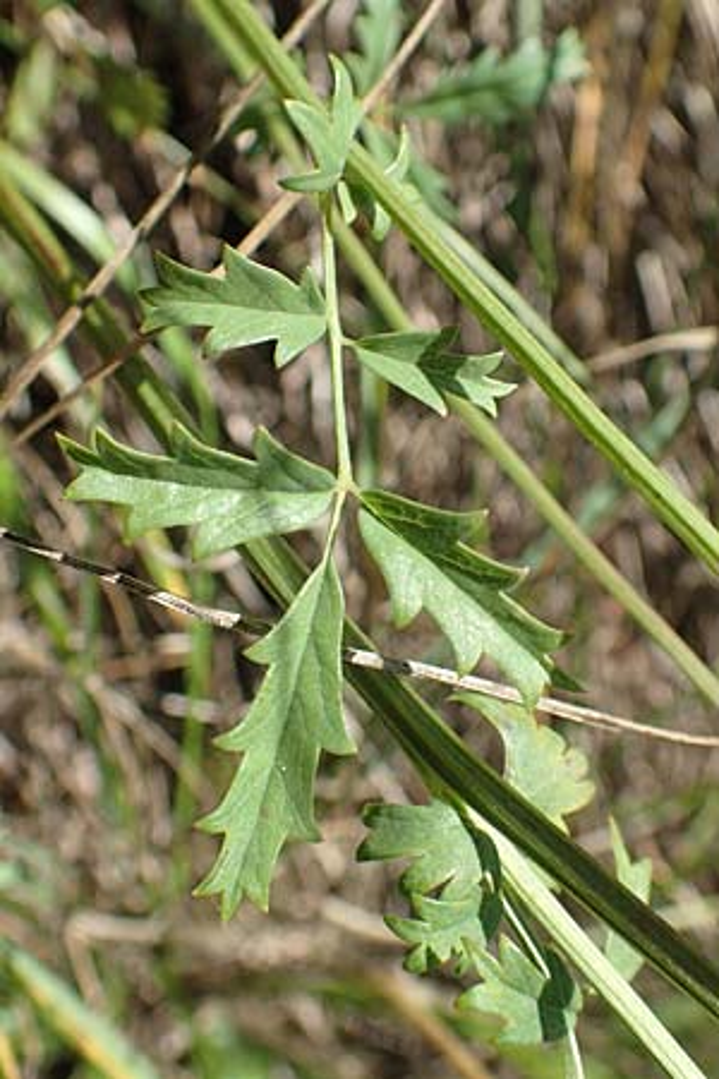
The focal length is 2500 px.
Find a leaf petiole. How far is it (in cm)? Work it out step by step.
Location: (336, 346)
Endpoints: (324, 197), (346, 490)
Span in pixels = sqrt((346 - 324)^2 + (490 - 197)^2) = 294 px
True span ≈ 2.4 cm
Depth = focal length * true span / span in pixels = 2500 * 2.4 / 294 = 20.4 cm
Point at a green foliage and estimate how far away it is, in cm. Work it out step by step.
Location: (281, 744)
Endpoints: (228, 917), (331, 564)
Span in pixels = sqrt((331 - 228)^2 + (917 - 564)^2) = 368 px
True span ≈ 2.9 cm
Depth = focal length * true span / span in pixels = 2500 * 2.9 / 368 = 19.7 cm
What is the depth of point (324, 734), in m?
0.196
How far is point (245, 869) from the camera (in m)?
0.198
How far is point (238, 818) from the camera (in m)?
0.198
